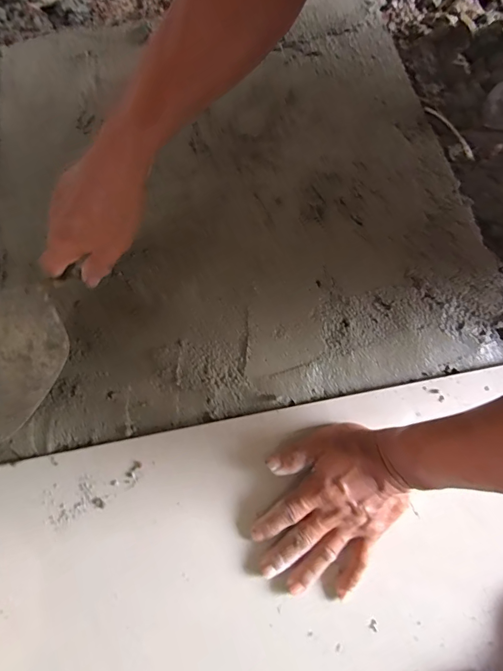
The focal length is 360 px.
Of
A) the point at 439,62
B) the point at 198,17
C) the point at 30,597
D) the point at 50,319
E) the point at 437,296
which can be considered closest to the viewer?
the point at 198,17

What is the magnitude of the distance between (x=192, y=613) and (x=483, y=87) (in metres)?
0.734

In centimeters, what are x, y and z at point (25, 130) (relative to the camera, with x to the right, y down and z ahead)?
(-31.6, -28.8, 42.7)

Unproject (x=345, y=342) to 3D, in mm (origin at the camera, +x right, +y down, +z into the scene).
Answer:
(101, 0, 419)

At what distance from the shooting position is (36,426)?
0.381m

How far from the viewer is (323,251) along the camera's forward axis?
0.431 meters

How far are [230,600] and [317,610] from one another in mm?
78

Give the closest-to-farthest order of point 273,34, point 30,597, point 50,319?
point 273,34, point 50,319, point 30,597

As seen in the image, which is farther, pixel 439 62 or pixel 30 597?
pixel 439 62

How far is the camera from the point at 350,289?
1.399ft

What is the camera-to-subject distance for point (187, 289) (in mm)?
415

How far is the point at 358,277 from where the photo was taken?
42.9cm

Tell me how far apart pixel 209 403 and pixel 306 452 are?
0.354 ft

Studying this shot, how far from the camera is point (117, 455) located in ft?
1.237

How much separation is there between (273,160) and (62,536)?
0.480 metres

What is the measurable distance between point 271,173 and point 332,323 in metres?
0.209

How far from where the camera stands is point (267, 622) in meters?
0.370

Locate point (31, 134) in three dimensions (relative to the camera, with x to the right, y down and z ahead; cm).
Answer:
(-30.6, -28.1, 42.6)

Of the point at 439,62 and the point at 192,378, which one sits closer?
the point at 192,378

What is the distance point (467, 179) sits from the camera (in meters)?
0.476

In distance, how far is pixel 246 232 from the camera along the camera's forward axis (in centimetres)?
43.0

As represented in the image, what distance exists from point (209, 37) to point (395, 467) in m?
0.376
